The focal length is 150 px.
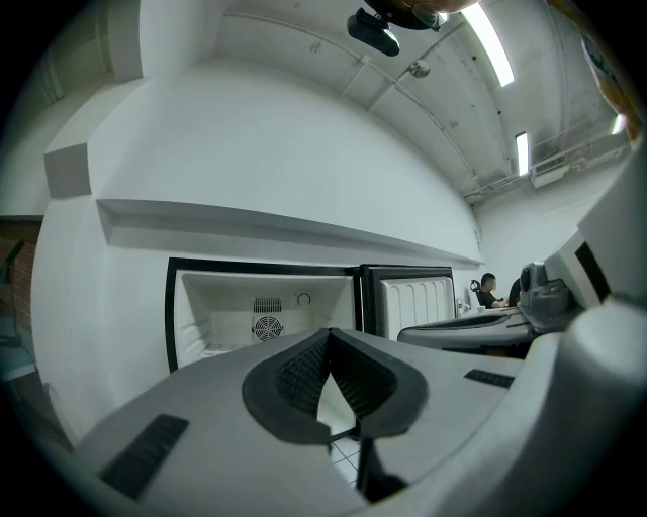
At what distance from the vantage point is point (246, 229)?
0.623 metres

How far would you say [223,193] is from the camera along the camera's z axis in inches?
18.46

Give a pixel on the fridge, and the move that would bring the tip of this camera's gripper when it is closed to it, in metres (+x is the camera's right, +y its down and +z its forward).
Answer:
[264,313], offset (-0.195, 0.121, 0.327)

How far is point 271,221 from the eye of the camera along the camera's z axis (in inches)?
23.84

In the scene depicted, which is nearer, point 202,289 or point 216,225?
point 202,289

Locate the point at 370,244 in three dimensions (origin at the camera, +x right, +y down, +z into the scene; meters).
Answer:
(0.293, -0.080, 0.956)

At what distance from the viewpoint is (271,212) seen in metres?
0.543

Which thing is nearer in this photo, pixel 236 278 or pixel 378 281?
pixel 236 278

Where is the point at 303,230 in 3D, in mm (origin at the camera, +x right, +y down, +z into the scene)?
(-101, -127, 715)

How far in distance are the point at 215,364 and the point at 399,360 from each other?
0.090 m

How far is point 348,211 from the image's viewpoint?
2.392 ft

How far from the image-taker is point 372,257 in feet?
3.097

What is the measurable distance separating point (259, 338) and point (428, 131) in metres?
2.676

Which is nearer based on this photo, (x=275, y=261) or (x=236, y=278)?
(x=236, y=278)

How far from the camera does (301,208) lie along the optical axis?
1.996 ft

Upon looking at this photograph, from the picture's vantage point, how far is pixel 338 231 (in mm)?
748

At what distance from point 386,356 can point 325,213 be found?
25.28 inches

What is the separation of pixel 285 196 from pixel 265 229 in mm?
184
